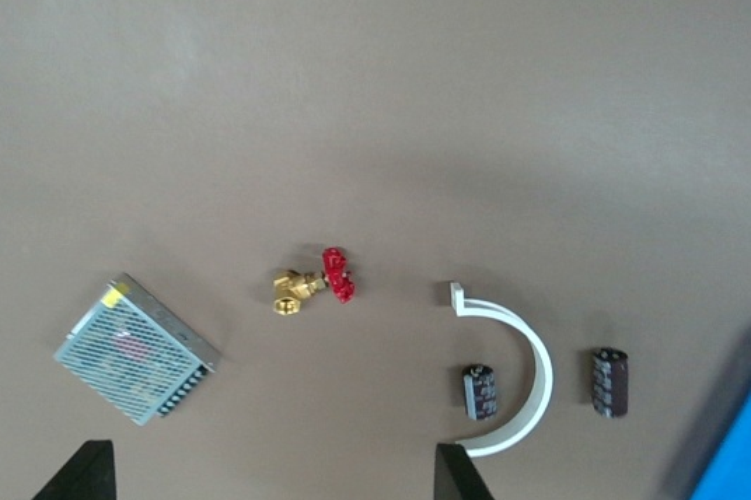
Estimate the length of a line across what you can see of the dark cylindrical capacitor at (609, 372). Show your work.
Real size ≈ 6.6 cm
Endpoints: (608, 416), (611, 349)
Size in the image = sqrt((611 - 608)^2 + (416 - 349)^2) = 67 px
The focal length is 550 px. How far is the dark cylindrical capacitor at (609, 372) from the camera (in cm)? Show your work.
Distance = focal length * real size / size in the image = 550 * 6.6 / 67 = 54.2 cm
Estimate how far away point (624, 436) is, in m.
0.561
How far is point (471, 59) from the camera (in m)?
0.468
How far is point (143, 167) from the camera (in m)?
0.505
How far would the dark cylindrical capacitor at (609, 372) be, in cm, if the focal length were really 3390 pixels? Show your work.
Distance = focal length * real size / size in the image = 3390 * 6.6 / 67 = 333.9 cm
